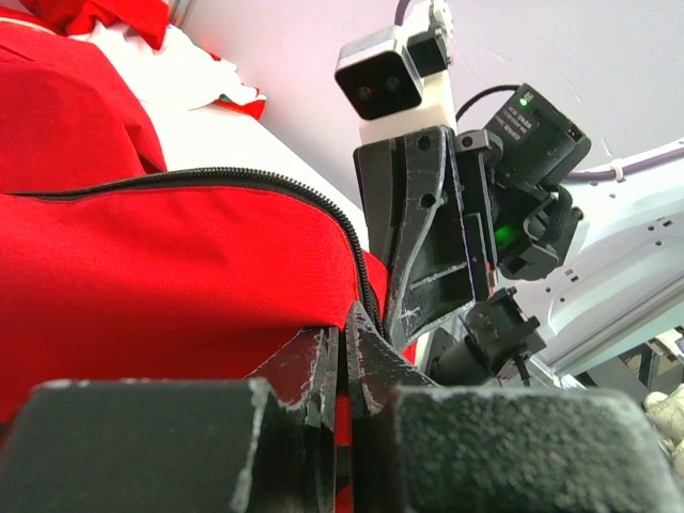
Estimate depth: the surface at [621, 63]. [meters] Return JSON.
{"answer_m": 0.609}
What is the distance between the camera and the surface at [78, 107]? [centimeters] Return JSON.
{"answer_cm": 34.6}
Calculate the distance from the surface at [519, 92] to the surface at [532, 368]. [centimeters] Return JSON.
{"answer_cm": 64.6}
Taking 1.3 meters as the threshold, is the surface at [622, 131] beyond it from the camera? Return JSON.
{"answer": false}
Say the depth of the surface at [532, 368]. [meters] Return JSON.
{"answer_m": 0.785}
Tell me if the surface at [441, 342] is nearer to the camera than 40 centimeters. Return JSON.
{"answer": false}
